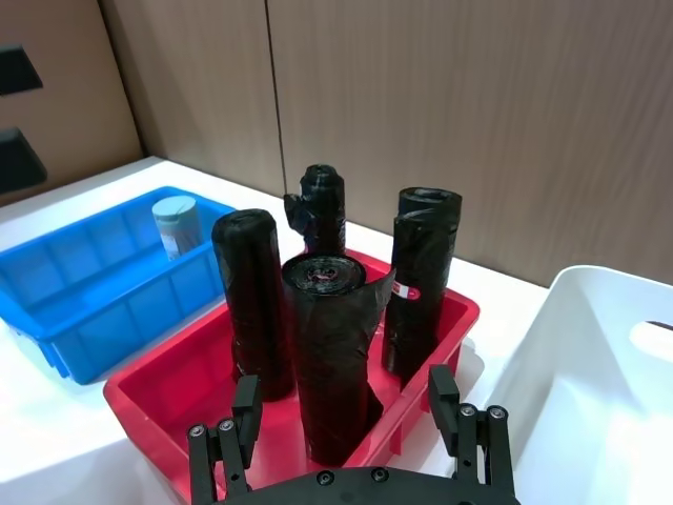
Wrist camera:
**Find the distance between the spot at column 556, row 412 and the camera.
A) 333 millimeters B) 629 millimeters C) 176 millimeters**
A)

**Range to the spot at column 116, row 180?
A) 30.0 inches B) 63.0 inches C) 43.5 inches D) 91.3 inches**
A)

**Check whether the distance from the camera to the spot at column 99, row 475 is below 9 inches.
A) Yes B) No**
B)

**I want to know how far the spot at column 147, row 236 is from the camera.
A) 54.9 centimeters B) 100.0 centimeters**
A)

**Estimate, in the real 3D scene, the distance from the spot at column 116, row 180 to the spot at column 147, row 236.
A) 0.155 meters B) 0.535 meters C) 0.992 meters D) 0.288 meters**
D)

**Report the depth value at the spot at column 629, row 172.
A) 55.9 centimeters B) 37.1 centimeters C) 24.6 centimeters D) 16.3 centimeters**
B)

